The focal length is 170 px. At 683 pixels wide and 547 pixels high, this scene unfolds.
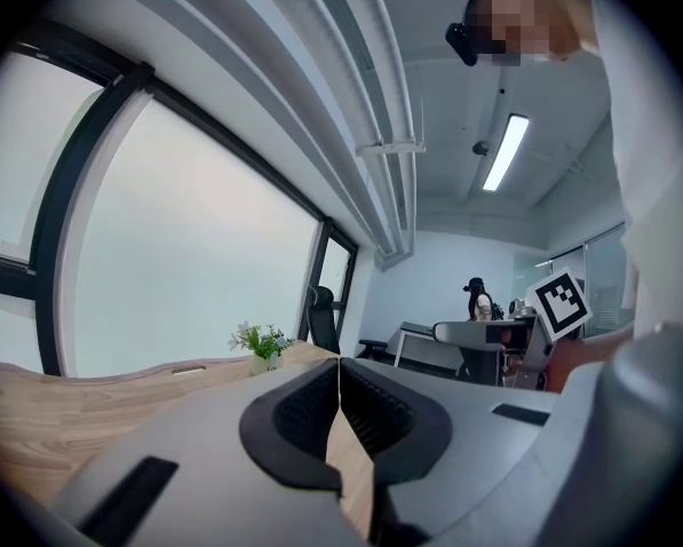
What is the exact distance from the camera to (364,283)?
2459 mm

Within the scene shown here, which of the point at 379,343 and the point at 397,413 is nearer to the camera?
the point at 397,413

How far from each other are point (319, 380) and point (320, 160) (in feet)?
3.868

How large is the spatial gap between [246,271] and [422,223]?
332.3cm

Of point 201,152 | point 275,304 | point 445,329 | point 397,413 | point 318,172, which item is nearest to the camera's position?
point 397,413

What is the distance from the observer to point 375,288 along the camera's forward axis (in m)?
3.337

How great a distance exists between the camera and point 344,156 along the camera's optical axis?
108.8 centimetres

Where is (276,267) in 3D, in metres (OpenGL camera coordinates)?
(-0.491, 0.048, -1.252)

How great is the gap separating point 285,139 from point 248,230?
22.47 inches

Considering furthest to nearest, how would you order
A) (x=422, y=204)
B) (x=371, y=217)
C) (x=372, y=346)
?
(x=422, y=204) → (x=371, y=217) → (x=372, y=346)

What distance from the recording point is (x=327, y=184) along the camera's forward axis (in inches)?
43.37

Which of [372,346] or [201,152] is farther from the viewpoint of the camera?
[372,346]

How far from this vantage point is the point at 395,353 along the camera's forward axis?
2.980 metres

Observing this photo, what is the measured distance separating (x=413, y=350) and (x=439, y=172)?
124.85 inches

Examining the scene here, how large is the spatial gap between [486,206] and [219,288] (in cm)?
440.2

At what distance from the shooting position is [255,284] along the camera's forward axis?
1.095 m

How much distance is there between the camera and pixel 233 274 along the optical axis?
93.0cm

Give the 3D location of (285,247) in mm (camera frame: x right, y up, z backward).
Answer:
(-440, 204, -1313)

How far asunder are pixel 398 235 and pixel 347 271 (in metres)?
0.917

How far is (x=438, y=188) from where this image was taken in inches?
115.78

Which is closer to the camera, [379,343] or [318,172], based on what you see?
[318,172]

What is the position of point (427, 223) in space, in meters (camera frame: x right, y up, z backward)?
(1.724, 1.002, -3.221)

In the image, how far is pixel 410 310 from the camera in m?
3.039
